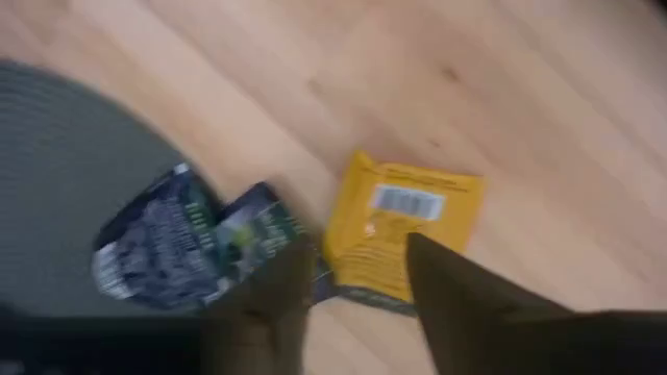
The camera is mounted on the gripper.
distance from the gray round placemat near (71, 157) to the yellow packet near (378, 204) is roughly 163 millimeters
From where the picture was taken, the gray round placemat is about 177 millimeters away.
